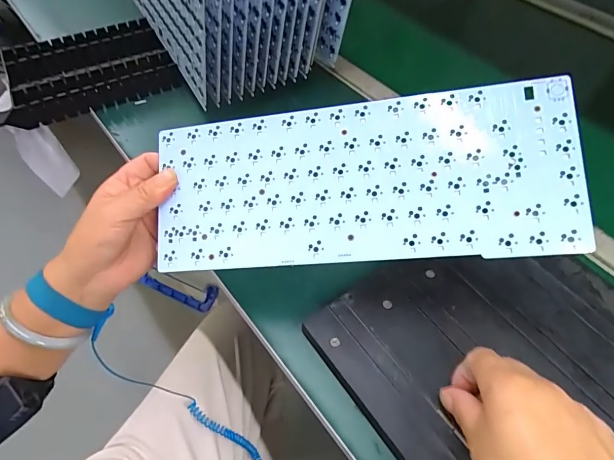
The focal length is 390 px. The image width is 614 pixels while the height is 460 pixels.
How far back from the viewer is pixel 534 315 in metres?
0.330

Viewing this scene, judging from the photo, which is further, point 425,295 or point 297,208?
point 425,295

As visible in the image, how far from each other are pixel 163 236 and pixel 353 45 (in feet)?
3.787

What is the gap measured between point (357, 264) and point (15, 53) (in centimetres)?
54.7

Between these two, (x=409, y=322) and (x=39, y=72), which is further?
(x=39, y=72)

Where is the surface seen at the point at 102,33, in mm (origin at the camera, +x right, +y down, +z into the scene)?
(-284, -273, 540)

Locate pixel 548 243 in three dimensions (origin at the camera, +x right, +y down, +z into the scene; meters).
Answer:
(0.160, 0.009, 0.263)

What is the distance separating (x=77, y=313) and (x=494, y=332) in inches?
13.52

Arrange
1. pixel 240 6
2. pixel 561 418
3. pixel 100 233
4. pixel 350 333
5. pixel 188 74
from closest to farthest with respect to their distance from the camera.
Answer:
pixel 561 418, pixel 100 233, pixel 350 333, pixel 240 6, pixel 188 74

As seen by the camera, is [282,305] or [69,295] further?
[282,305]

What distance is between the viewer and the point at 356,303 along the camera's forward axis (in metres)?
0.337

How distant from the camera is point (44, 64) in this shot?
511 mm

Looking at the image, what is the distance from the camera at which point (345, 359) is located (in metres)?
0.310

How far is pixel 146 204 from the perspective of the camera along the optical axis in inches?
12.08

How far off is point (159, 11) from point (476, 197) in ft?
1.563

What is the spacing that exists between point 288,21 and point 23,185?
1752 millimetres

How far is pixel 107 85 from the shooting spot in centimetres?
48.7

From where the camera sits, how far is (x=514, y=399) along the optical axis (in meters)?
0.213

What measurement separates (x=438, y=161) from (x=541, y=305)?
16.1 centimetres

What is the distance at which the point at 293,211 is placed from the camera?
29.8 centimetres

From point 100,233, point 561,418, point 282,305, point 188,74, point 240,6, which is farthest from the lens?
point 188,74

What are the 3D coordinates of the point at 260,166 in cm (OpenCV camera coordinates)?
(-3.7, -5.0, 30.9)

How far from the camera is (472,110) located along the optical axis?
0.936 feet
